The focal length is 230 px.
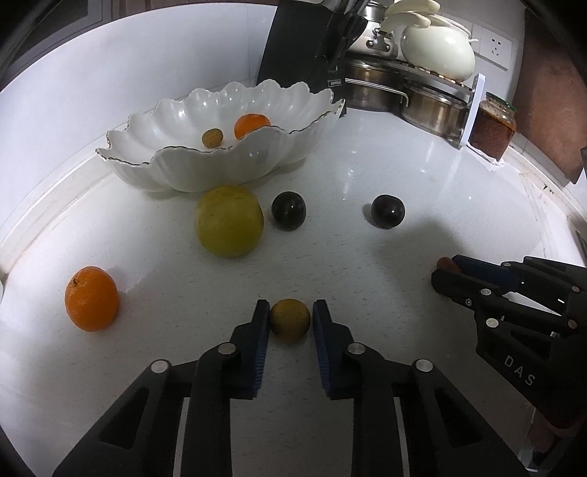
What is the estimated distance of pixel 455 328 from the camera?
117mm

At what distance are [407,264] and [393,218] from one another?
0.038 metres

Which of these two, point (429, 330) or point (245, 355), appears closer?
point (245, 355)

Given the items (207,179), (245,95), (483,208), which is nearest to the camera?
(207,179)

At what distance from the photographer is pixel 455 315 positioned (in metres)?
0.123

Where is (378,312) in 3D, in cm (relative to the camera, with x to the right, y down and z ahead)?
(5.4, 3.9, 12.9)

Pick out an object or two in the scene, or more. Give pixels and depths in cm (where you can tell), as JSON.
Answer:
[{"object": "scalloped white bowl", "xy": [219, 173], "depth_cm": 15.6}, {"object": "orange", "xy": [91, 299]}, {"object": "big yellow-green fruit", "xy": [230, 220], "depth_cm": 13.2}, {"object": "small yellow-brown fruit", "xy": [290, 321], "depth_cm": 10.8}, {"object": "small brown fruit", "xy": [212, 138], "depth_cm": 23.9}]

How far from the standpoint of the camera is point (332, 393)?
62 millimetres

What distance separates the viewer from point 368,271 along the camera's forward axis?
0.486 ft

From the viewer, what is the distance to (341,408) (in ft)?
0.306

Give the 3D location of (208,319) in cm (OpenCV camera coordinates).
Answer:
(-5.0, 4.3, 12.6)

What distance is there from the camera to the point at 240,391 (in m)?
0.061

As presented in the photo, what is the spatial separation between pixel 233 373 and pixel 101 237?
20.8cm

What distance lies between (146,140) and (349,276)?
11.95 inches

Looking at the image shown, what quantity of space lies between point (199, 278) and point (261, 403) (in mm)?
90

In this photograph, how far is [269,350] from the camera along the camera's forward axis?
0.115 metres

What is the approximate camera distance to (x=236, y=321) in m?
0.126

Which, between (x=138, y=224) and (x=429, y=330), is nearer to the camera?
(x=429, y=330)
